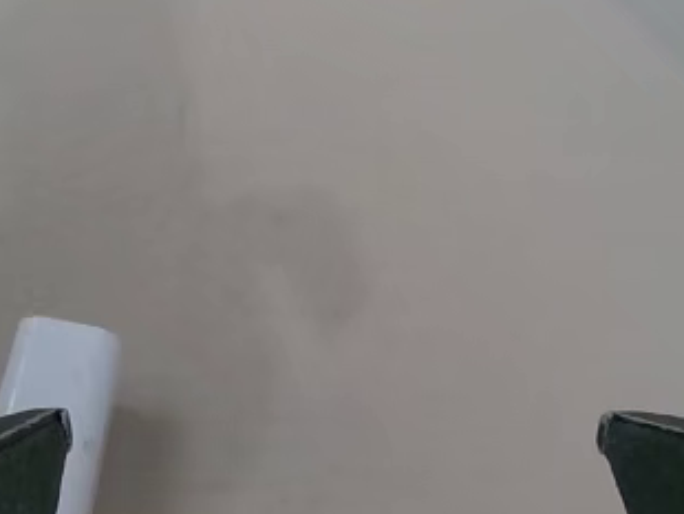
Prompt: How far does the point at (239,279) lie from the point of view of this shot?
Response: About 0.23 metres

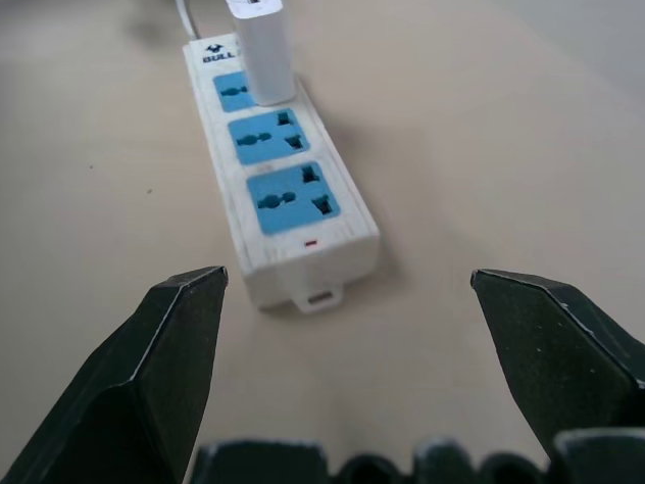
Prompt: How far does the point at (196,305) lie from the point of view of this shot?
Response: About 0.08 metres

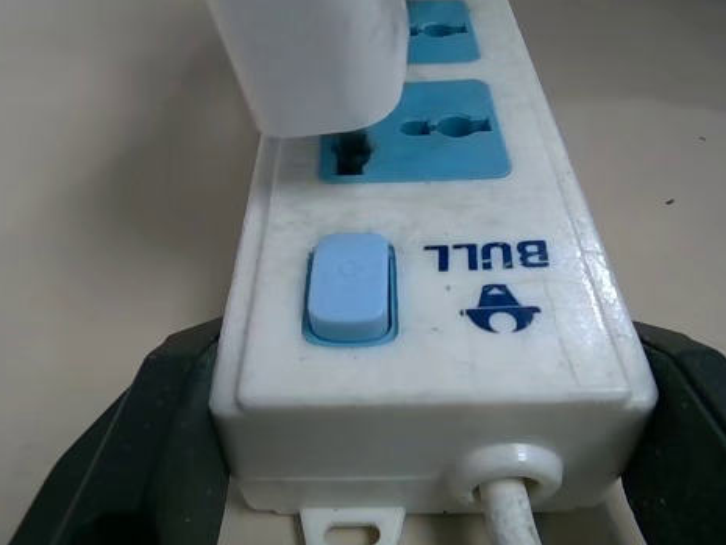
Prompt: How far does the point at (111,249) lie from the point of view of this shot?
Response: About 0.14 metres

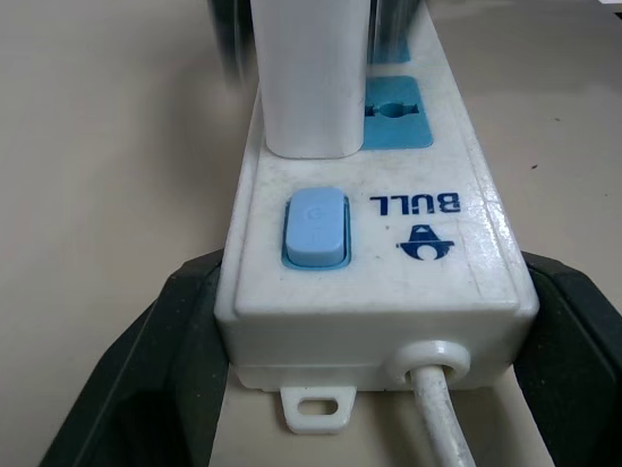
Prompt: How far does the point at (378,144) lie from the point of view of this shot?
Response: About 0.11 metres

